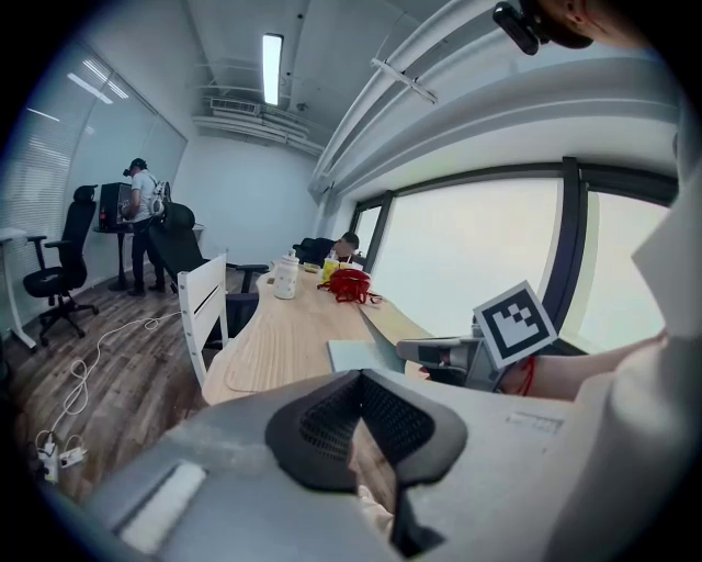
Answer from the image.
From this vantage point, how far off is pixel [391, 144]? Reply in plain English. Pixel [391, 144] sits 1.199 m from the camera.
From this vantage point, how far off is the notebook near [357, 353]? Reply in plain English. The notebook near [357, 353] sits 0.395 m from the camera.
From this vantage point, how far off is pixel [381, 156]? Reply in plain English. Pixel [381, 156] sits 1.447 m from the camera.
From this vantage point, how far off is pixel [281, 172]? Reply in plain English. Pixel [281, 172] sits 2.802 m from the camera.
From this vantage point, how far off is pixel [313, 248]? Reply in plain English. Pixel [313, 248] sits 1.670 m from the camera.
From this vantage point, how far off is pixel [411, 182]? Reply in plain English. Pixel [411, 182] sits 1.392 m from the camera.
